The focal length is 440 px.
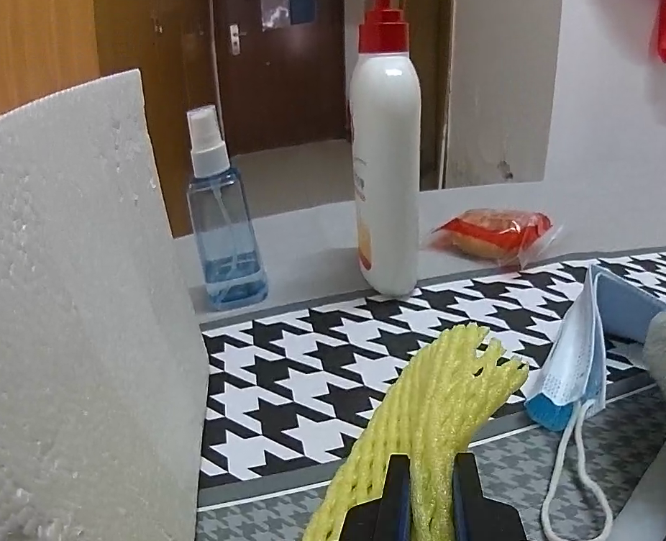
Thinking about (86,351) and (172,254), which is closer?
(86,351)

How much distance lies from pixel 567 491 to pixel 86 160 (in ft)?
0.70

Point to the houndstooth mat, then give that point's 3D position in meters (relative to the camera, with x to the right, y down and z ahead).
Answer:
(297, 370), at (-0.020, 0.052, 0.231)

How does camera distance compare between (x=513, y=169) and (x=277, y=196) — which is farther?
(x=277, y=196)

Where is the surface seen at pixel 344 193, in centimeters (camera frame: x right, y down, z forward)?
(5.9, -44.8, 257.7)

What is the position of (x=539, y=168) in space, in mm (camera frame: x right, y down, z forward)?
(633, -346, 1276)

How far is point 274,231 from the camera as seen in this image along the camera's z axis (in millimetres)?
383

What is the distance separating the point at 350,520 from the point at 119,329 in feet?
0.31

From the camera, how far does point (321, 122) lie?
366.5 cm

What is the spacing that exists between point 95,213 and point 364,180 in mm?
156

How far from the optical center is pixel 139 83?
16.3 cm

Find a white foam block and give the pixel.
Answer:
[9,356]

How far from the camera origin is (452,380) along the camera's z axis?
0.12 m

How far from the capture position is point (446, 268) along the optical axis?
0.987ft

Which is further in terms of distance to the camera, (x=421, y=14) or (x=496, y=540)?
(x=421, y=14)

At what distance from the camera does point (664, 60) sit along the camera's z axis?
1.02m

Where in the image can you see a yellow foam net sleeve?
(434, 420)

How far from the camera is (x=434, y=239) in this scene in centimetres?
33.5

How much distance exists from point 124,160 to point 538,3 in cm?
141.3

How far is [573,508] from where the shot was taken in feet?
0.45
